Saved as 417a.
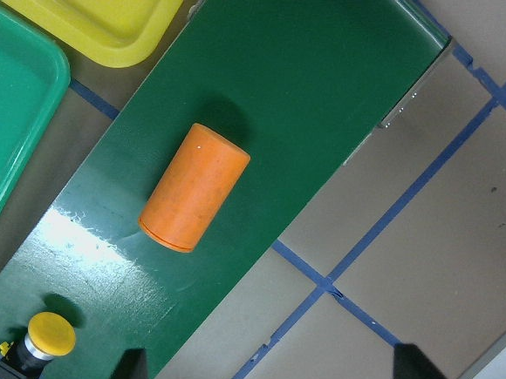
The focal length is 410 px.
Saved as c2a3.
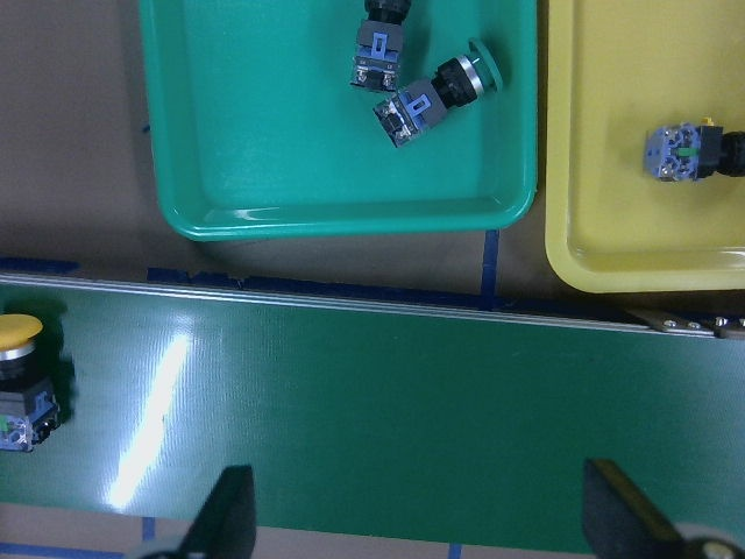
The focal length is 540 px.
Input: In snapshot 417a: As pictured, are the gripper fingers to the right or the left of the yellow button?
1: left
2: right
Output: 2
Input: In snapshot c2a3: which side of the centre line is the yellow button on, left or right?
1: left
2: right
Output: 1
